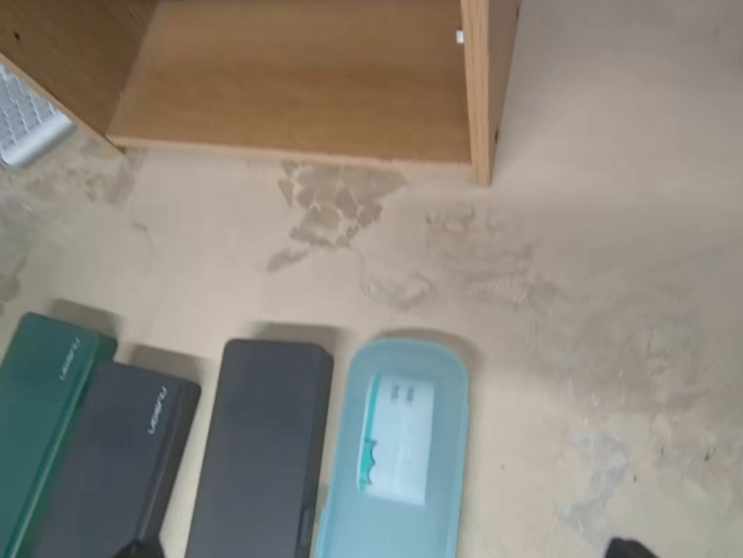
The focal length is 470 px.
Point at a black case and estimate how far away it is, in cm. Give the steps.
Location: (250, 504)
Opposite edges: (190, 525), (310, 543)
Size in pixels = √((310 - 190)² + (543 - 525)²) = 121 px
Actual size ≈ 7.3 cm
Distance from the camera = focal length × actual size / size in pixels = 470 × 7.3 / 121 = 28.4 cm
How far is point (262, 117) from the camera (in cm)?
35.7
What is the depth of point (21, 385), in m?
0.334
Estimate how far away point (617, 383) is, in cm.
27.1
